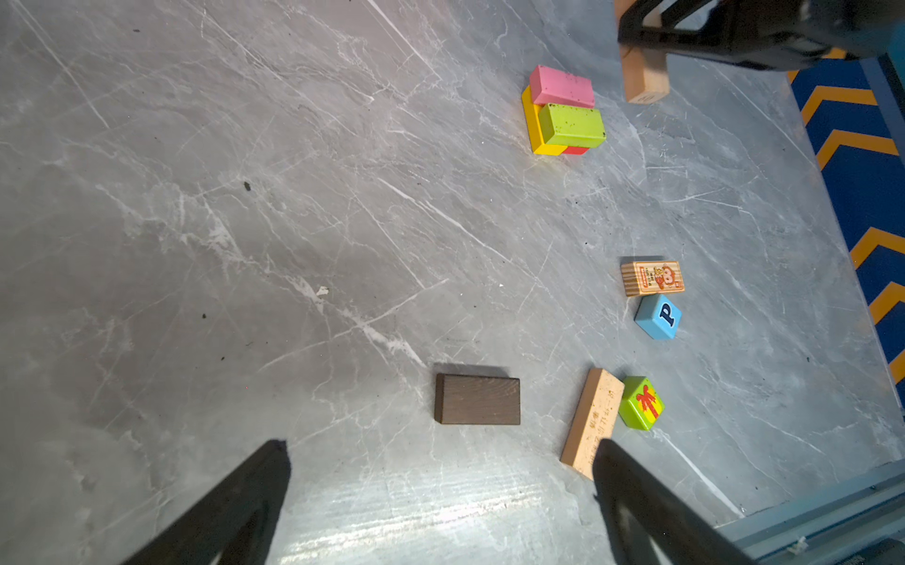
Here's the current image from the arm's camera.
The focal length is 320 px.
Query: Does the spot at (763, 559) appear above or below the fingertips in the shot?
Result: In the shot, the spot at (763, 559) is below the fingertips.
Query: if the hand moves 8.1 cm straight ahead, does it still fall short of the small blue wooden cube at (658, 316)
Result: Yes
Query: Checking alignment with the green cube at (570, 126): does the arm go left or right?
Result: The green cube at (570, 126)? right.
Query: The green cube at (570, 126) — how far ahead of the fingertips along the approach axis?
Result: Approximately 25 cm.
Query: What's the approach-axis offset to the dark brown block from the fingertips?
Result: I'd say 10 cm.
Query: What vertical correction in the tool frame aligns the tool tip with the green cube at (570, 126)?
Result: Target offset 7 cm up.
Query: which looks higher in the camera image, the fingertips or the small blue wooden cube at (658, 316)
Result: The small blue wooden cube at (658, 316) is higher in the camera image.
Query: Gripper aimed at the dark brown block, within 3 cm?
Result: No
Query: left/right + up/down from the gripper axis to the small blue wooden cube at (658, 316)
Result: The gripper should go 20 cm right and 7 cm down.
